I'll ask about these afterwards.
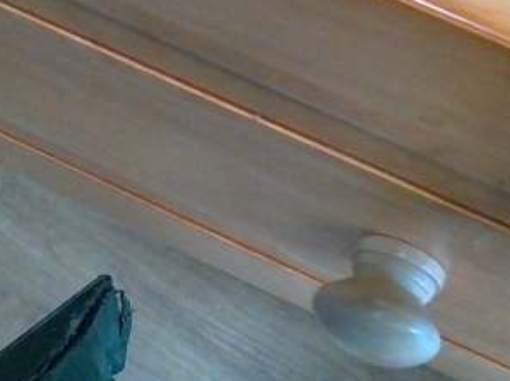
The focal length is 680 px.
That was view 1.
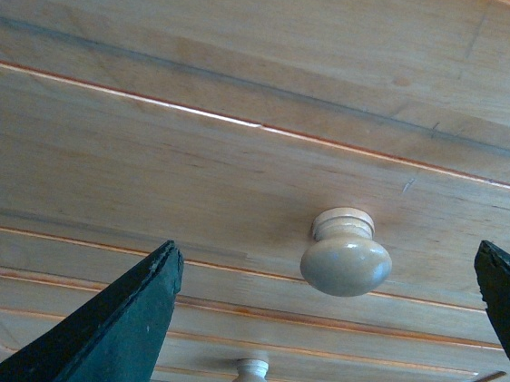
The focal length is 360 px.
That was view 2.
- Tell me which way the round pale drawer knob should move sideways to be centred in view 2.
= left
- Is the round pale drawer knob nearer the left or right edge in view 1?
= right
